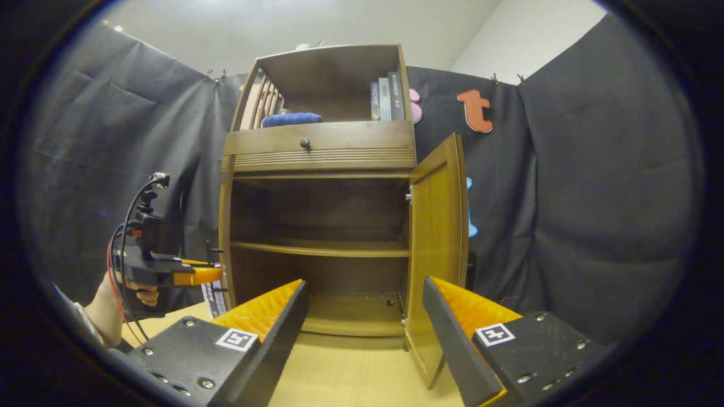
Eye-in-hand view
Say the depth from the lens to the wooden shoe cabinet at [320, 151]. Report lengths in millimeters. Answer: approximately 569 millimeters
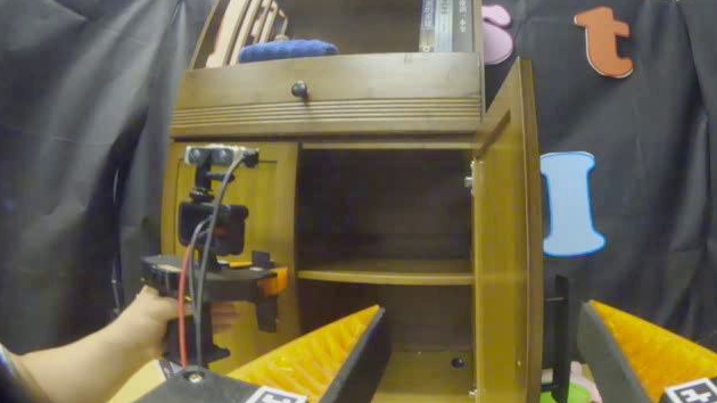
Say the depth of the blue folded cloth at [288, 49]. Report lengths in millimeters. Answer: approximately 624 millimeters
